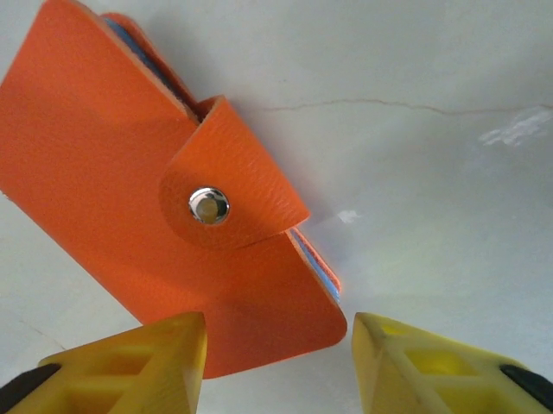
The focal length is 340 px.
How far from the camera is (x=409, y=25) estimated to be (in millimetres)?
68

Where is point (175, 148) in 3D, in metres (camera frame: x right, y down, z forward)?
(-0.023, -0.013, 0.078)

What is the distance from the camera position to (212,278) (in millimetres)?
94

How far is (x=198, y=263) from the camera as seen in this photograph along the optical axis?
9.3 centimetres

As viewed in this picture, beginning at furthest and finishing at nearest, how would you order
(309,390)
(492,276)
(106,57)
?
1. (309,390)
2. (492,276)
3. (106,57)

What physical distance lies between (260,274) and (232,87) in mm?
48

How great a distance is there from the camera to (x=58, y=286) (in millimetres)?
141

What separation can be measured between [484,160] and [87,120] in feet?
0.303

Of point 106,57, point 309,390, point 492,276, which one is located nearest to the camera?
point 106,57

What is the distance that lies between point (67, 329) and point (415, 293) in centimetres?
15.3

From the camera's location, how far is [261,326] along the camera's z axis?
0.098 meters

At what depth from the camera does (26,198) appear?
0.321 ft

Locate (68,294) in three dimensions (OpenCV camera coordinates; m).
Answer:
(-0.087, 0.037, 0.142)

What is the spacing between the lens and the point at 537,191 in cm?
7.8

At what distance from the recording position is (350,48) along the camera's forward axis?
7.2 cm

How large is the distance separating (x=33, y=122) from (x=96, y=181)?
0.020 m

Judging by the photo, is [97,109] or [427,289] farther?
[427,289]

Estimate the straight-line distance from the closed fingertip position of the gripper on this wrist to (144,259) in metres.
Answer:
0.043

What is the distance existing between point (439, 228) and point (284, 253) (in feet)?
0.135

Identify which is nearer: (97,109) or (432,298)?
(97,109)

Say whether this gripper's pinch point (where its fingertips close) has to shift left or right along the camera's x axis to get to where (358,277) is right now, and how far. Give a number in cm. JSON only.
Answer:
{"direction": "right", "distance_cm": 2.4}

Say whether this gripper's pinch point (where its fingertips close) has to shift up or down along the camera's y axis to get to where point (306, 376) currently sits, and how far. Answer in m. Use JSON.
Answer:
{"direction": "down", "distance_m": 0.033}

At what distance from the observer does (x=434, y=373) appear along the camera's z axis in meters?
0.074

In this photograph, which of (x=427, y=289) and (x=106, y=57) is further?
(x=427, y=289)

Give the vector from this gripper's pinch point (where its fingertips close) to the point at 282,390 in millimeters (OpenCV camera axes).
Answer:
(2, 43, 47)

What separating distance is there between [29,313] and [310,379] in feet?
0.435

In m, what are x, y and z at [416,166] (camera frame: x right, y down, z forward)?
(0.034, -0.010, 0.082)
